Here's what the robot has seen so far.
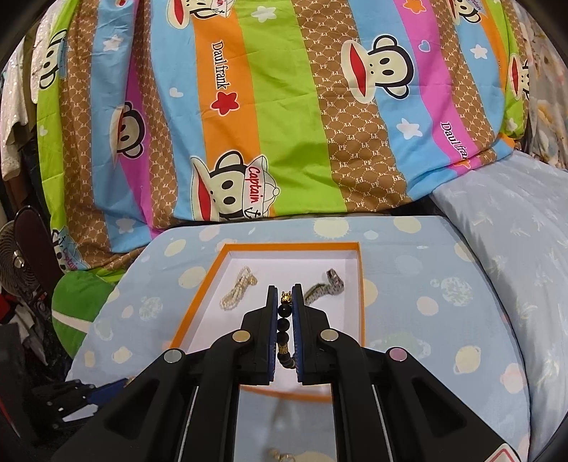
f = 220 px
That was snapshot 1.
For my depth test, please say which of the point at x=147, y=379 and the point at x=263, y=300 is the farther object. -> The point at x=263, y=300.
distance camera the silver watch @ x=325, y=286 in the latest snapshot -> 27.0 cm.
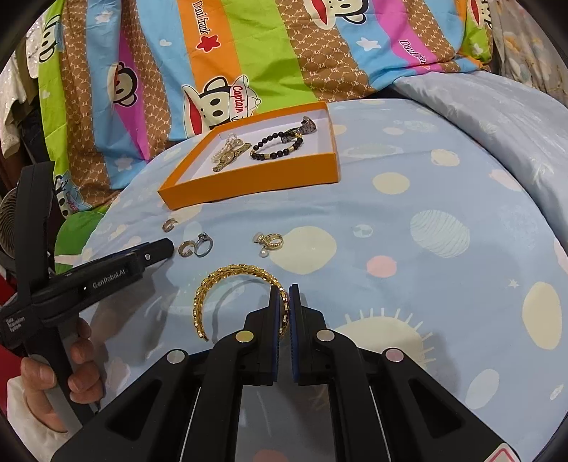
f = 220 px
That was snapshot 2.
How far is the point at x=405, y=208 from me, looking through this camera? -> 15.9 cm.
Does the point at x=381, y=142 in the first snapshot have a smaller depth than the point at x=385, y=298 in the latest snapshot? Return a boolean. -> False
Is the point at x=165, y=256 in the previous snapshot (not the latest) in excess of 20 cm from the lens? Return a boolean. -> True
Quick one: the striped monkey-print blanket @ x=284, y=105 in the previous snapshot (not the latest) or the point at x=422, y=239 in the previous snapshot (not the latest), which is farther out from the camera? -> The striped monkey-print blanket @ x=284, y=105 in the previous snapshot (not the latest).
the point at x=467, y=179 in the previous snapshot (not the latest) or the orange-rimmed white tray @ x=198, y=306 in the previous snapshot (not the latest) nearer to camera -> The orange-rimmed white tray @ x=198, y=306 in the previous snapshot (not the latest).
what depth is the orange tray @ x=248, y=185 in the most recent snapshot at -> 21.4 cm.
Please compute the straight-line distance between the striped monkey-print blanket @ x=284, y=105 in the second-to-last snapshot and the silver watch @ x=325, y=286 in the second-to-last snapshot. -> 40.5 cm.
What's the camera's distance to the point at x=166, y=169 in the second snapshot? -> 37.7 cm.
